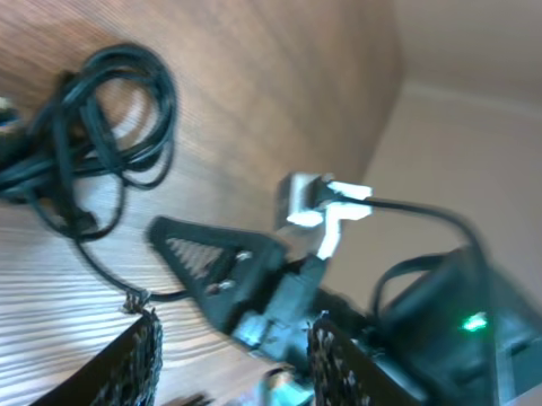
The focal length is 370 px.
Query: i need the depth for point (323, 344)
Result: Approx. 8.4 cm.
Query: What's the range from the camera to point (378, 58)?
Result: Approx. 69.5 cm.
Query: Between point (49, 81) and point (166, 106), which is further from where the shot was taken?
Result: Point (166, 106).
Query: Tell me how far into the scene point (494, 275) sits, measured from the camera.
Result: Approx. 21.2 cm.
